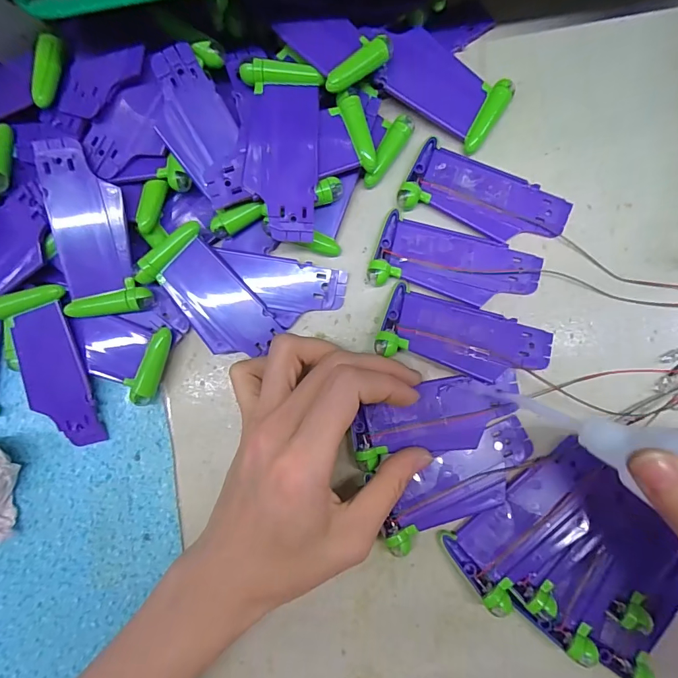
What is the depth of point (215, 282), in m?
0.220
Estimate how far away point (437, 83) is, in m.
0.220
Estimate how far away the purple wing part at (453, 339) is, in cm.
21.9
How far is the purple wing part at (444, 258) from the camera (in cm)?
22.4
